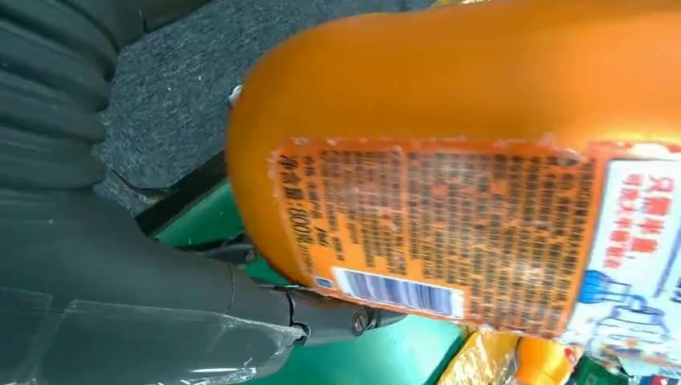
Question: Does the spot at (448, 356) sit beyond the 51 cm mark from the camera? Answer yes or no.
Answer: no

